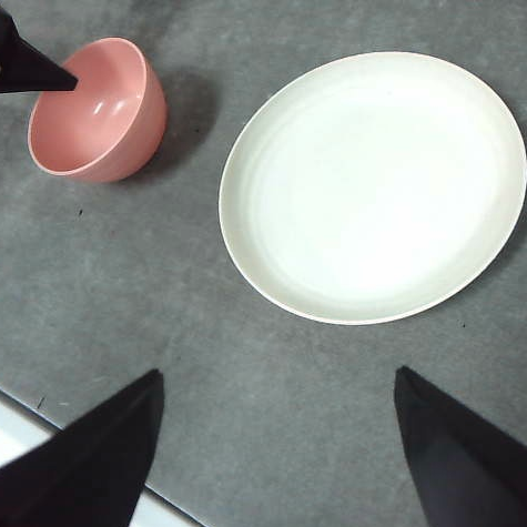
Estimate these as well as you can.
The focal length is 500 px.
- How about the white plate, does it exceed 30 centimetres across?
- nope
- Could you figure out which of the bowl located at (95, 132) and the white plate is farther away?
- the bowl
